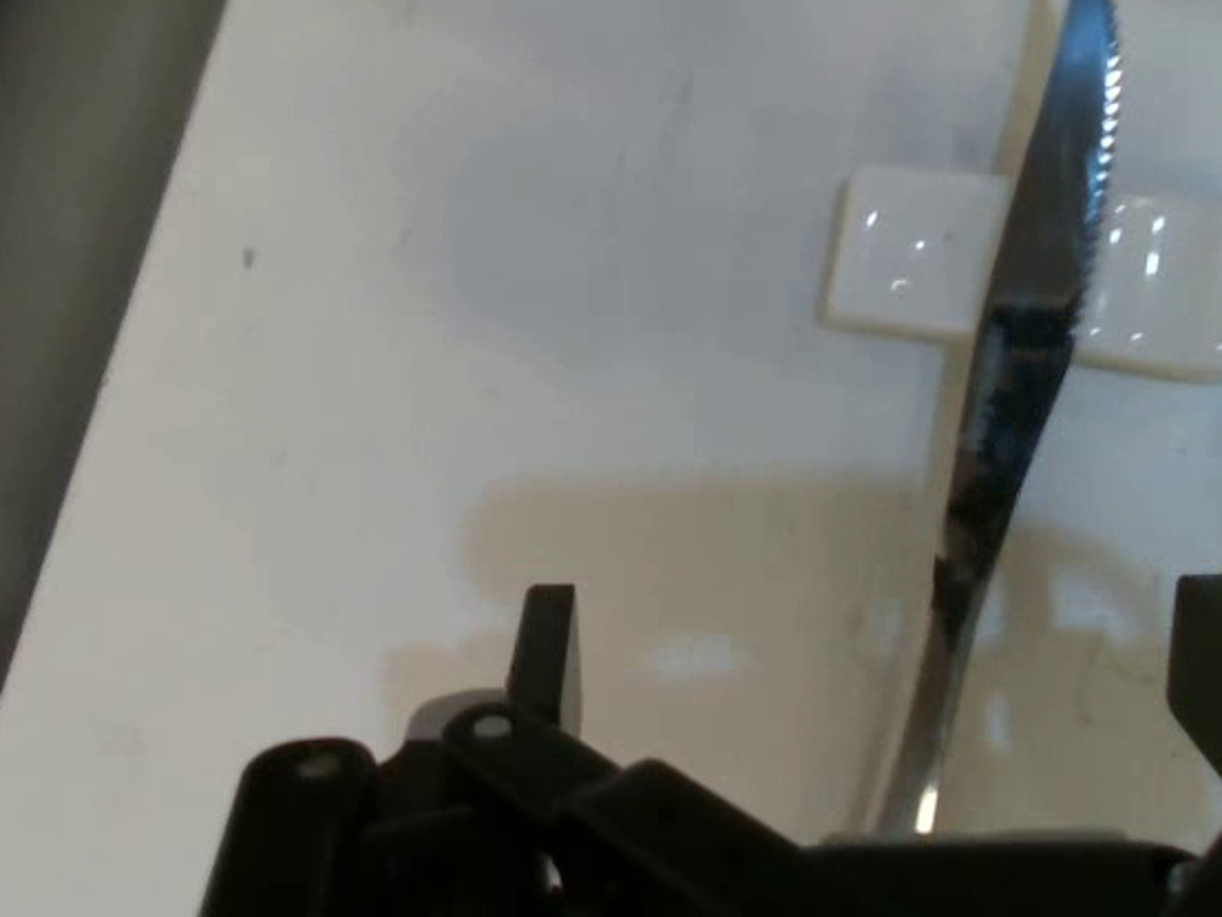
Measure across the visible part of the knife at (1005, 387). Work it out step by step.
True size ≈ 1.6 cm
Opposite edges: (969, 379), (1053, 399)
Apparent size = √((1053 − 969)² + (399 − 379)²) = 86 px
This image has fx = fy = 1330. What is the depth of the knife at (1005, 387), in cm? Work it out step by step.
Depth = focal length × true size ÷ apparent size = 1330 × 1.6 ÷ 86 = 24.7 cm
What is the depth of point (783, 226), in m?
0.283
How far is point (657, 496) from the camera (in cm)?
28.5
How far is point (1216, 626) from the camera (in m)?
0.156
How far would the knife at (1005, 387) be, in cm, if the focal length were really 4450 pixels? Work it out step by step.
Depth = focal length × true size ÷ apparent size = 4450 × 1.6 ÷ 86 = 82.8 cm
